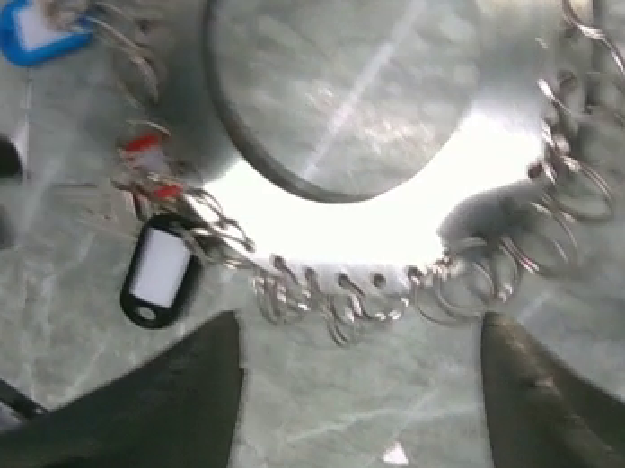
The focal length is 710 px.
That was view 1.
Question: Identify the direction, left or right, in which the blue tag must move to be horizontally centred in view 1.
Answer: right

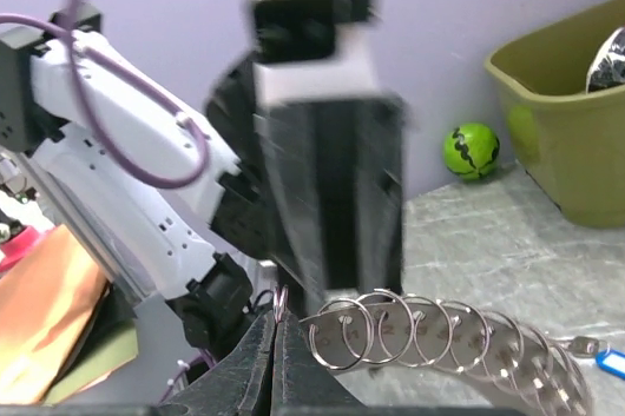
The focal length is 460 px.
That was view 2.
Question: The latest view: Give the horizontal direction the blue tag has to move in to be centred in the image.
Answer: left

